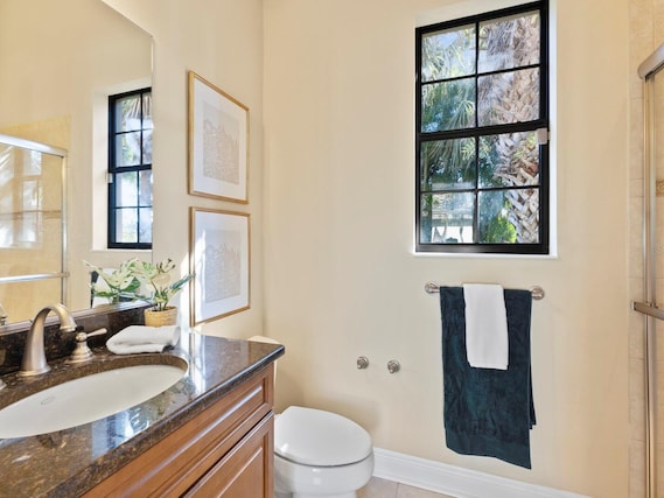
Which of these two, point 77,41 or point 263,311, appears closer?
point 77,41

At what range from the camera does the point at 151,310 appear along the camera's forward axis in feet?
3.87

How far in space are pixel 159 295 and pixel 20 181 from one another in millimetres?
520

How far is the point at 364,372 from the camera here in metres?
1.79

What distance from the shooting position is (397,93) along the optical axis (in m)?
1.72

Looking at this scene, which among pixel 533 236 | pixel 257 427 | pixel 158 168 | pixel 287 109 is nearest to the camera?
pixel 257 427

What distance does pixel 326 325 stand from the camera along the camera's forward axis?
1.86 meters

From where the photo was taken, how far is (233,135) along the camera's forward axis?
1.70 meters

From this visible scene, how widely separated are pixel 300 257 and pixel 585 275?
1.37m

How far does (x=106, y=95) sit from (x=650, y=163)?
82.5 inches

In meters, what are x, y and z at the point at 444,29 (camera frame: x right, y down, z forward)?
(0.59, -1.16, 1.75)

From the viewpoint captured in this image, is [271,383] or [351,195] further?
[351,195]

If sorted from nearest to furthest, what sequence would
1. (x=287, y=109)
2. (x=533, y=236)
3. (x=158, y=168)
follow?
(x=158, y=168) < (x=533, y=236) < (x=287, y=109)

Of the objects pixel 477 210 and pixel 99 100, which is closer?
pixel 99 100

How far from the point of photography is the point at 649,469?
1.35m

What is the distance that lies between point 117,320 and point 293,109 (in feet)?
4.62

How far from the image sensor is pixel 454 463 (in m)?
1.65

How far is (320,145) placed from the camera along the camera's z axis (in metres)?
1.84

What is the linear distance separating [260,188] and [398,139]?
0.83 m

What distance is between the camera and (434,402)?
65.9 inches

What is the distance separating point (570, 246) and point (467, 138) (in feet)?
2.30

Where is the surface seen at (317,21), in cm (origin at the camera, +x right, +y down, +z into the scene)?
(-8, -127, 185)

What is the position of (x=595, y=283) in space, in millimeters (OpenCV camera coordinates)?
(1146, 153, 1449)
